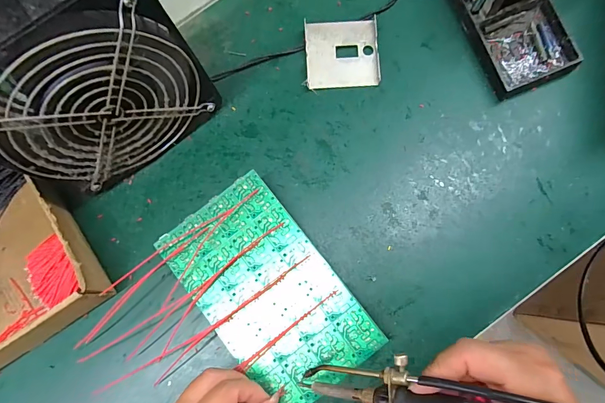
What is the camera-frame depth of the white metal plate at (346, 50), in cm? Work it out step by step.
Edges: (305, 54), (378, 54)
Real size parallel to the image plane ~ 7.0 cm
Apparent size = 378 - 305 = 73 px
Focal length ~ 360 px
Distance = focal length * real size / apparent size = 360 * 7.0 / 73 = 34.5 cm
